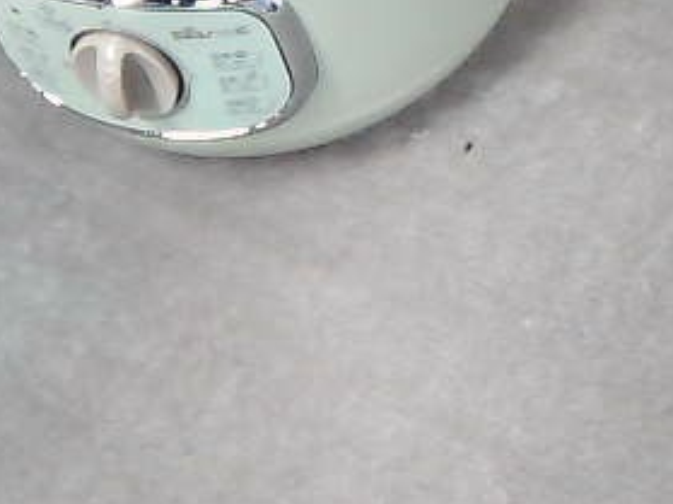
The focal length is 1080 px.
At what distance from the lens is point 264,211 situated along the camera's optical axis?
1.501 feet

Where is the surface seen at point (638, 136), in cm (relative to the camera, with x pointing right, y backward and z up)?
(12.3, -44.9, 4.7)

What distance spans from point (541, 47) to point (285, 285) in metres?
0.153

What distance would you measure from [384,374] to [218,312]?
0.242 ft

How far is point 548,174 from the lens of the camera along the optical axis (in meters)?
0.447

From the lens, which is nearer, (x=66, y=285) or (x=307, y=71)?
(x=307, y=71)

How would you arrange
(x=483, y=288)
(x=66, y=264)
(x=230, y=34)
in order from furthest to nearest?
(x=66, y=264), (x=483, y=288), (x=230, y=34)

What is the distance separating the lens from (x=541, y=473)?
388 mm

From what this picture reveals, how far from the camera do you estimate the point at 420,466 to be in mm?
396

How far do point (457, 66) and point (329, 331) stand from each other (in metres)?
0.119

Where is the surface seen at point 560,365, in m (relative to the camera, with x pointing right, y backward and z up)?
(0.085, -0.407, -0.043)

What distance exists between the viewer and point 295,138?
1.413ft

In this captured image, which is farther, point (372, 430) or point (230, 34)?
point (372, 430)

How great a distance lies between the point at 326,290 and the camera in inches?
17.17

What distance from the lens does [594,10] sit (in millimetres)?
481

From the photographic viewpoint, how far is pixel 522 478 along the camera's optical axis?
389 mm

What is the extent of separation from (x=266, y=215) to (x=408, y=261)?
0.210 feet

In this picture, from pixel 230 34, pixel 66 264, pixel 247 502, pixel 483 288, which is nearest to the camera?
pixel 230 34

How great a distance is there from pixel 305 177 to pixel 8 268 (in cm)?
13.0

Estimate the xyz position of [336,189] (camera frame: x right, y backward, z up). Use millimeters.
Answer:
(0, -458, 26)

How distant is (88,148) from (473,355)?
0.641 ft

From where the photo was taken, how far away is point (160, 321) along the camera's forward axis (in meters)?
0.440

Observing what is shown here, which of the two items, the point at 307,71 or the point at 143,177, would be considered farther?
the point at 143,177
